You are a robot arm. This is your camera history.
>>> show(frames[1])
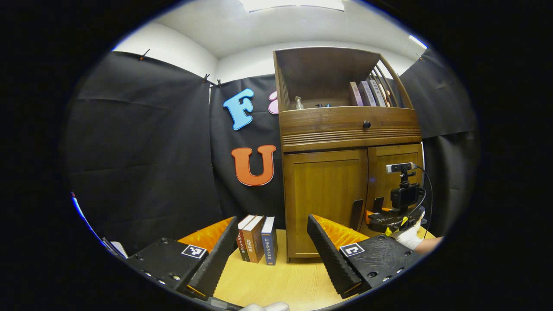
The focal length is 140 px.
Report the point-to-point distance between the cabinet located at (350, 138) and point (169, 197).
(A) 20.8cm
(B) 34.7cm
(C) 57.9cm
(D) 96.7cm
D
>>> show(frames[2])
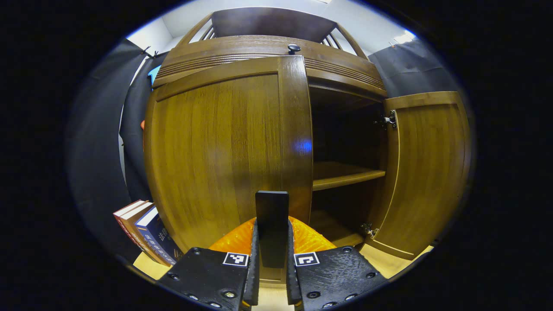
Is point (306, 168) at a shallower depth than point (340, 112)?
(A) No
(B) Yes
B
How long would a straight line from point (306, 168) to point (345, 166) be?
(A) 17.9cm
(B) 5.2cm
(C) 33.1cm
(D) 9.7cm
C
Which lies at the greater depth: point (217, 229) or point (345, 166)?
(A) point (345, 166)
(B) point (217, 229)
A
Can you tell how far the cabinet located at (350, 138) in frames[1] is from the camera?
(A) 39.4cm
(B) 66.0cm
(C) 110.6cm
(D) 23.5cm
A
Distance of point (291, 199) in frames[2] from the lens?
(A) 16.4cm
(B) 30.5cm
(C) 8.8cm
A
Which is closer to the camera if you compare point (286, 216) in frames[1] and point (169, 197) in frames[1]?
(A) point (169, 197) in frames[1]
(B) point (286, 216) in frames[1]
B
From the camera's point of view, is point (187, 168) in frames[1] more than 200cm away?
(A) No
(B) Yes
A
